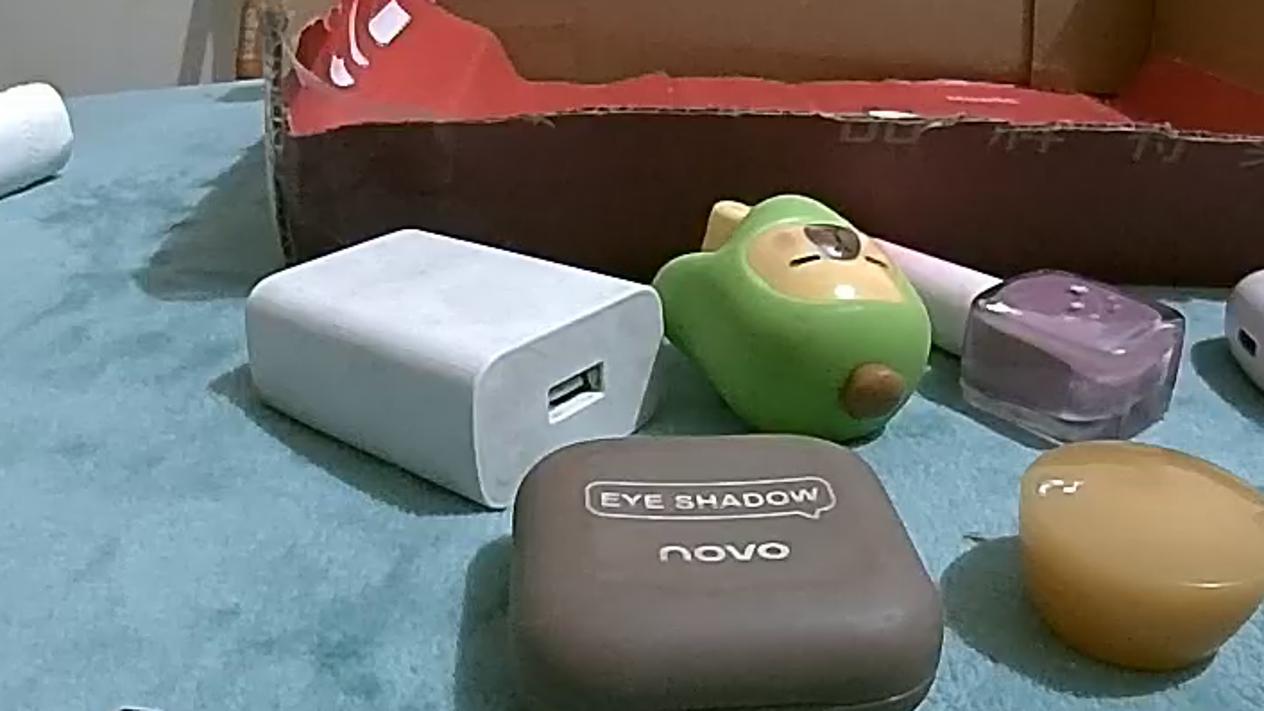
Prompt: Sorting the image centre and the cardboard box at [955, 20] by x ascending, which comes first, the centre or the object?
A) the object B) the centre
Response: B

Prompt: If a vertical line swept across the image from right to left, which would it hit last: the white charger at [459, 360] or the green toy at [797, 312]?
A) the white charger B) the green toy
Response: A

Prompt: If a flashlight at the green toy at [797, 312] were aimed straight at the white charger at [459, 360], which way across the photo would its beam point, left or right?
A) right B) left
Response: B

